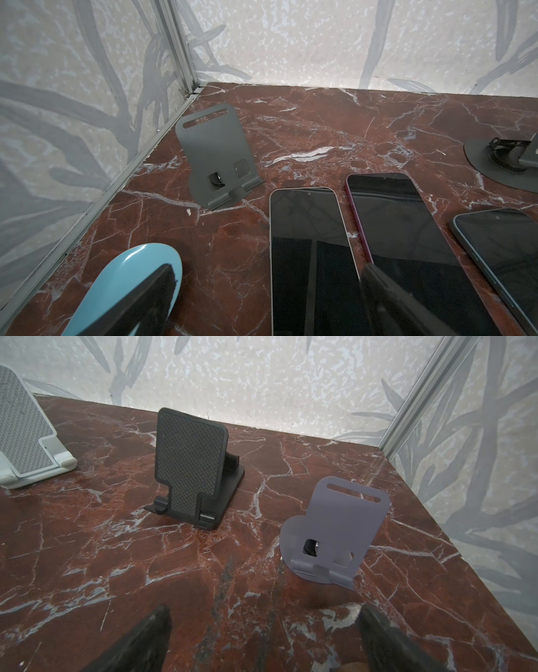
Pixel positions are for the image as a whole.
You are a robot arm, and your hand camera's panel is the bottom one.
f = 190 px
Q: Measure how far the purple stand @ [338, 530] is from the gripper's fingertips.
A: Approx. 3.8 in
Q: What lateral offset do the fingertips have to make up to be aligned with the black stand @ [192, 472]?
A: Left by 2.6 in
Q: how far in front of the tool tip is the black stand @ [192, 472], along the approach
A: Approx. 4.7 in
